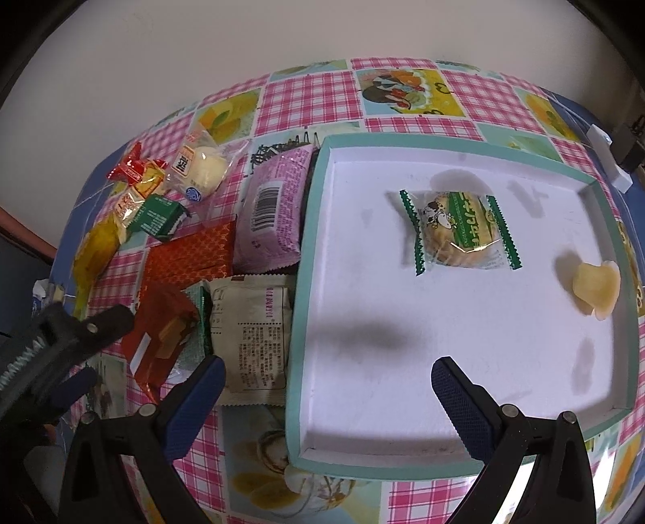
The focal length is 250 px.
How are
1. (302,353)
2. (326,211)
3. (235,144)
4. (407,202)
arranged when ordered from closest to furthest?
1. (302,353)
2. (407,202)
3. (326,211)
4. (235,144)

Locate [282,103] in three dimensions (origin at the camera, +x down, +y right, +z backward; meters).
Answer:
(-0.202, -0.051, -0.266)

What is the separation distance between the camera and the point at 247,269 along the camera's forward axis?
167mm

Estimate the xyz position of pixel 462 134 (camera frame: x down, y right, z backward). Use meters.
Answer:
(-0.135, 0.142, -0.202)

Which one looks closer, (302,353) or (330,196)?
(302,353)

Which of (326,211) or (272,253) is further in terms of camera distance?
(326,211)

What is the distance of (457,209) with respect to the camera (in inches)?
5.70

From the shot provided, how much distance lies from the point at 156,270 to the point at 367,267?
19.0 cm

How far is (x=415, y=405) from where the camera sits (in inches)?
4.89

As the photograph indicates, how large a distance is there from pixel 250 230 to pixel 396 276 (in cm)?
9.9

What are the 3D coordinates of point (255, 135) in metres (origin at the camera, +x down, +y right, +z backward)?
(-0.147, -0.076, -0.253)

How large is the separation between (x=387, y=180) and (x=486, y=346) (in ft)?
0.469

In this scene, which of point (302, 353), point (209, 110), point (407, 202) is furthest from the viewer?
point (209, 110)

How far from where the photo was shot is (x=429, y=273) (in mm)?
154

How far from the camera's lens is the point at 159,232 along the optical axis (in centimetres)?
19.6

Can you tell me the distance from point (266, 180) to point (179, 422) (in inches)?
5.98

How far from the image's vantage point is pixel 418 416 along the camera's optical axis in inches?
4.77

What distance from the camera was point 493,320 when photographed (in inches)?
5.22

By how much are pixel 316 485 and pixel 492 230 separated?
0.670 feet

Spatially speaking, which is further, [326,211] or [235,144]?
[235,144]

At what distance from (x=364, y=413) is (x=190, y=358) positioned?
118 millimetres

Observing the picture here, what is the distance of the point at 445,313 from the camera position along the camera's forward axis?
142 mm

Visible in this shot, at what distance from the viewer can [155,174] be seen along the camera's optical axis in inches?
9.09
